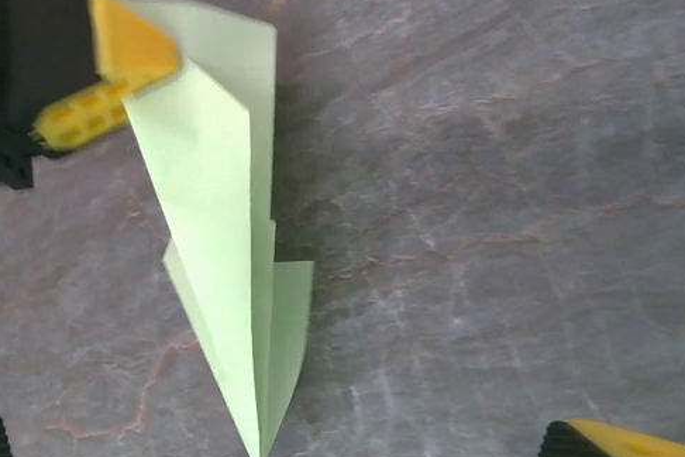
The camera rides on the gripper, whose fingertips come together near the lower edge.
The off-center distance of the paper plane at 226,224 from the gripper centerline is 18mm left.
To be level with the paper plane at 226,224, the gripper must still advance 123mm.
